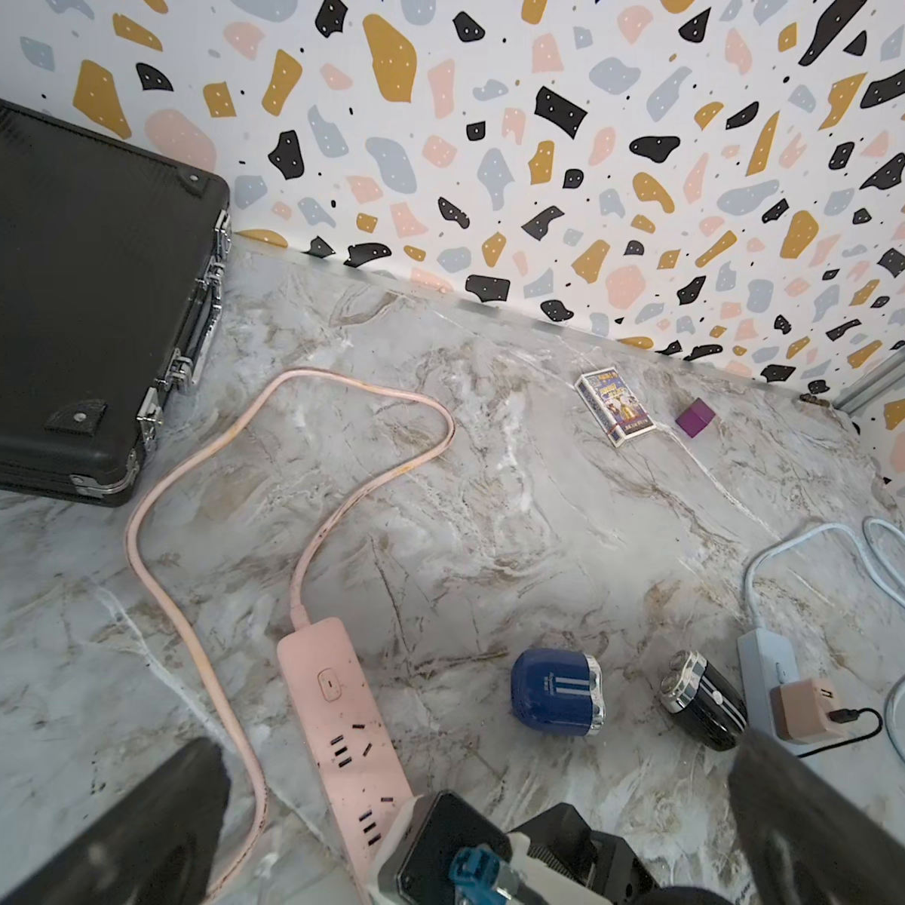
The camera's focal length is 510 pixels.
What's the distance from the claw tips to the black shaver at (704, 702)?
a. 58.7 cm
b. 136.5 cm
c. 38.5 cm
d. 89.5 cm
c
